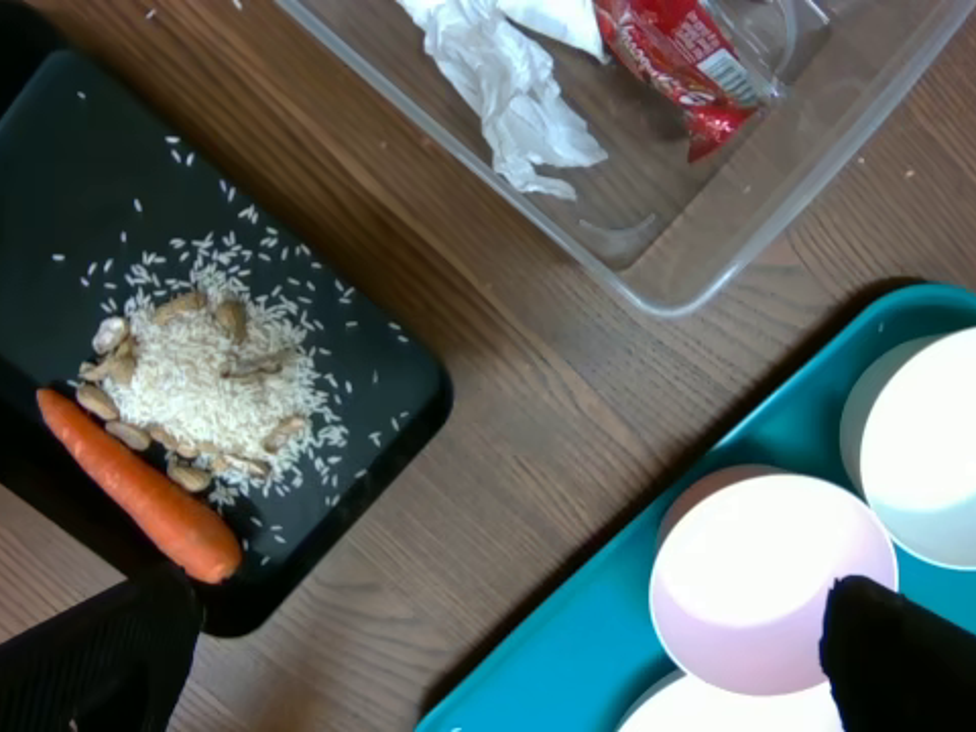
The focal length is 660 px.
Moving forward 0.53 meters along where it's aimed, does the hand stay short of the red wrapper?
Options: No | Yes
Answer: No
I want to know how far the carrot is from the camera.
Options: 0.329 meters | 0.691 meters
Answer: 0.329 meters
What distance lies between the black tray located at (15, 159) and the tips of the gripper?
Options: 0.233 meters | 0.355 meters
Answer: 0.355 meters
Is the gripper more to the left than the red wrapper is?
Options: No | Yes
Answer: Yes
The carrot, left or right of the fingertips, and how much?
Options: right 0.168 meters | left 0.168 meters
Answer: left 0.168 meters
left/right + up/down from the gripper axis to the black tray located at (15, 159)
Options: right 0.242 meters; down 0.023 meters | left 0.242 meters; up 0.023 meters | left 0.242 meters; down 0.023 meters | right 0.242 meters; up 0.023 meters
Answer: left 0.242 meters; up 0.023 meters
